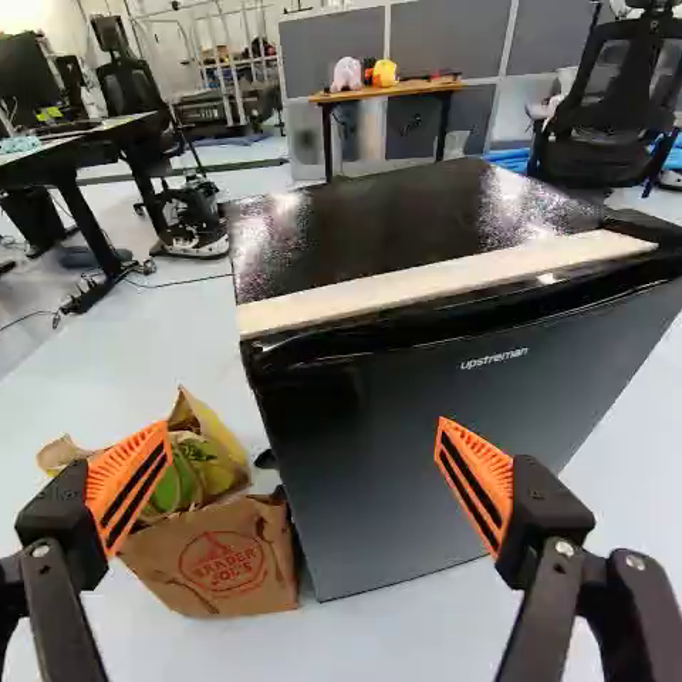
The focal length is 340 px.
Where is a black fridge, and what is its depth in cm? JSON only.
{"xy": [471, 294], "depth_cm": 29.6}
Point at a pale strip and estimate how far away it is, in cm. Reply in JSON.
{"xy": [391, 290], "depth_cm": 30.8}
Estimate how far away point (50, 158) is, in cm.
137.1
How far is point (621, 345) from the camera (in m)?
0.352
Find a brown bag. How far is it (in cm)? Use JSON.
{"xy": [218, 560], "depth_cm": 69.6}
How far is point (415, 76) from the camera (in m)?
2.495
